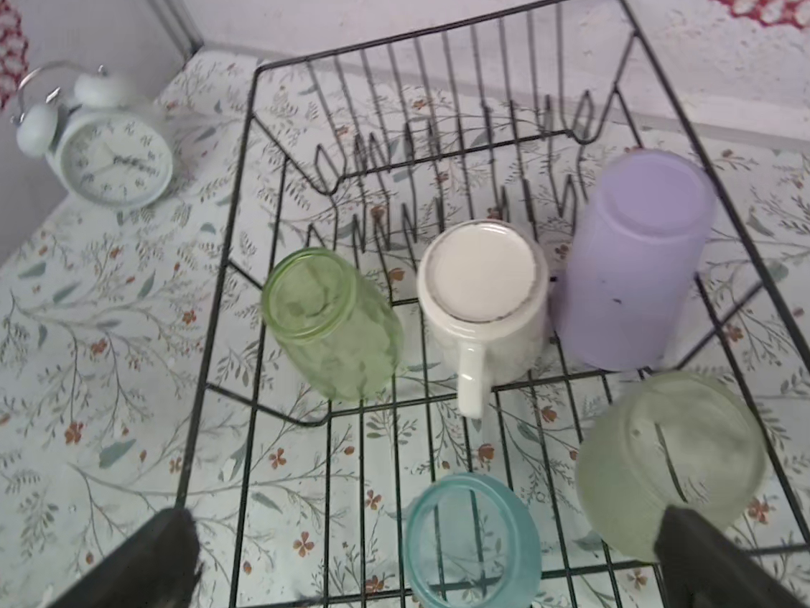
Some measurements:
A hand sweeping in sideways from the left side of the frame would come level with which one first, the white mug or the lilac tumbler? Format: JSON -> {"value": "the white mug"}
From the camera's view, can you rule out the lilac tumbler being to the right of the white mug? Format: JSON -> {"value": "no"}
